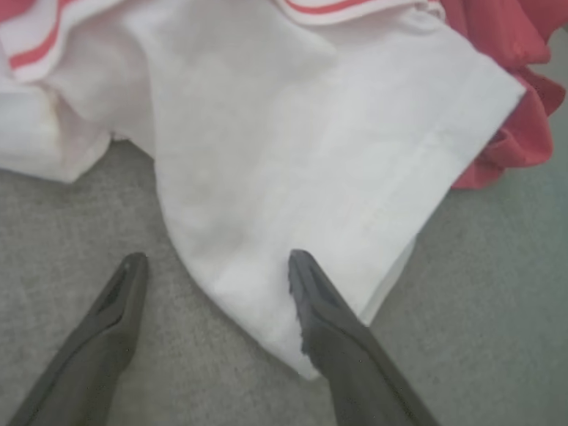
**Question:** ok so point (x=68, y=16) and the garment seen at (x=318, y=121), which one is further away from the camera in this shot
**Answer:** The garment seen at (x=318, y=121) is further away.

